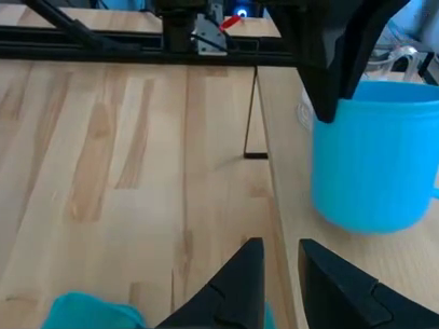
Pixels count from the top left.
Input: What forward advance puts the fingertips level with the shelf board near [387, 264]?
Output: Roughly 12.6 cm
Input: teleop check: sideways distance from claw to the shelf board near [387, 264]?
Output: Right 8.6 cm
